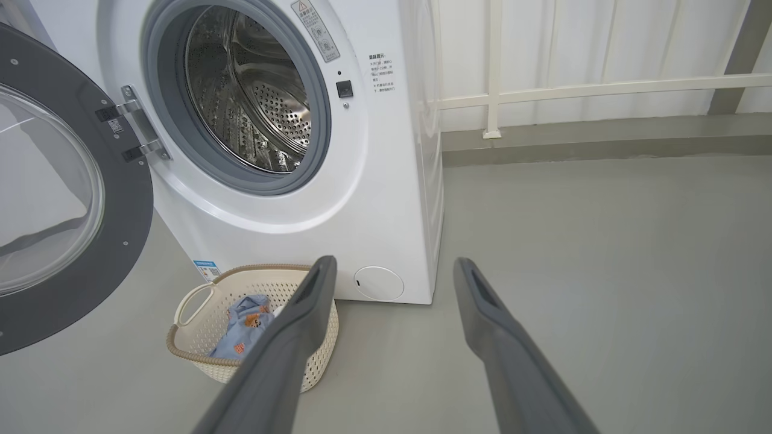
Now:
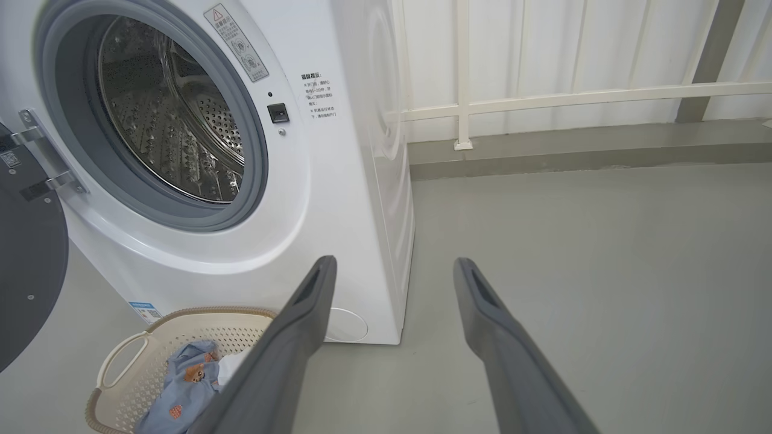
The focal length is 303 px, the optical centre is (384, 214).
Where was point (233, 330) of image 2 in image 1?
[285, 285]
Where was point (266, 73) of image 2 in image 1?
[338, 55]
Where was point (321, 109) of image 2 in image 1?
[383, 84]
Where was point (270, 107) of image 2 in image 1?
[338, 84]
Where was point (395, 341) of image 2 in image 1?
[428, 302]
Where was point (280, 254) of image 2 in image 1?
[334, 215]
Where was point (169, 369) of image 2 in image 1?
[231, 316]
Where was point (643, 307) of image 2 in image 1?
[663, 281]
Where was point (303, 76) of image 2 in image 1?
[370, 56]
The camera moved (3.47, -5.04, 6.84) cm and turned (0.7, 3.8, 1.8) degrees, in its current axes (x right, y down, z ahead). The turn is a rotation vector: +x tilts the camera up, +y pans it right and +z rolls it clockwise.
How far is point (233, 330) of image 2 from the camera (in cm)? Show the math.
Match in image 1: (285, 285)
Lens distortion: small
Corrected for the turn = (285, 285) rotated by (-0.7, -3.8, -1.8) degrees = (264, 294)
Shift in y = 294 - 330 = -36 px
Pixels from centre = 294 - 214 = 80 px
Depth = (focal length * move down - pixels from centre * move ahead) / shift = (303 * (-5.04) - 80 * 6.84) / (-36) = (-1527.12 - 547.2) / (-36) = -2074.32 / (-36) = 57.6 cm
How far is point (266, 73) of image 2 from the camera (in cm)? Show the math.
Match in image 1: (338, 55)
Lens distortion: small
Corrected for the turn = (338, 55) rotated by (-0.7, -3.8, -1.8) degrees = (313, 60)
Shift in x = 313 - 266 = 47 px
Pixels from centre = 313 - 384 = -71 px
Depth = (focal length * move right - pixels from centre * move ahead) / shift = (303 * 3.47 - (-71) * 6.84) / 47 = (1051.41 - (-485.64)) / 47 = 1537.05 / 47 = 32.7 cm
